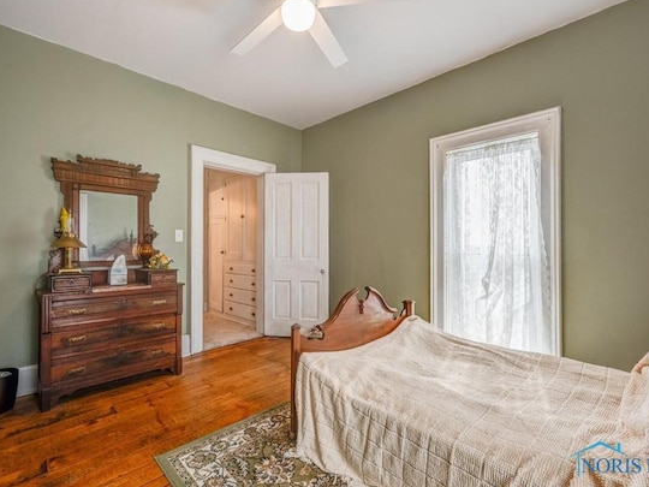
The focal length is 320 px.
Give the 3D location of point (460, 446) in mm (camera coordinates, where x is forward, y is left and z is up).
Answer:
(1108, -463, -692)

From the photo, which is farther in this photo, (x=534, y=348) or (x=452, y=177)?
(x=452, y=177)

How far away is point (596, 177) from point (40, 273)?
13.8 feet

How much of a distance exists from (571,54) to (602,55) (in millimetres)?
191

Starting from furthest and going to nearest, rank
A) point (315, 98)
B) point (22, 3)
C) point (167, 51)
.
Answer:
point (315, 98), point (167, 51), point (22, 3)

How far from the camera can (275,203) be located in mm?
4009

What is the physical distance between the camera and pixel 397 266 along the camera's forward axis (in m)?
3.45

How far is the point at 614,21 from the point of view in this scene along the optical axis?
2208 millimetres

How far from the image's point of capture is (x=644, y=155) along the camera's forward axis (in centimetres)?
210

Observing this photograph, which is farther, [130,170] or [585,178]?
[130,170]

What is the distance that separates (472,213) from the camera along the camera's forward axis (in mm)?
2864

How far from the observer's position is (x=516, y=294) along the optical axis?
2.60 metres

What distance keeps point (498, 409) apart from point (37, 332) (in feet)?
10.4

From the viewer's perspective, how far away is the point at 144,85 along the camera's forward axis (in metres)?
3.06

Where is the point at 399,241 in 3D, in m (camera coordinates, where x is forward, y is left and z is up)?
(3.43, -0.79, 0.03)

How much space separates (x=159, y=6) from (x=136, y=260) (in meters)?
2.04

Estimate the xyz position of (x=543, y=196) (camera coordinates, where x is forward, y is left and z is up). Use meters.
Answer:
(2.48, -1.67, 0.36)

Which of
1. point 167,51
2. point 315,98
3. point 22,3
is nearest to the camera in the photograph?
point 22,3

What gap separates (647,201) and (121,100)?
4143 mm

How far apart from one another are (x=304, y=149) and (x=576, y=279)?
340 cm

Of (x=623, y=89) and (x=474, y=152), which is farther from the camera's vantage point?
(x=474, y=152)

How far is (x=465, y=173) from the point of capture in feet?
9.61

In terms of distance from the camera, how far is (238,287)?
16.1 feet
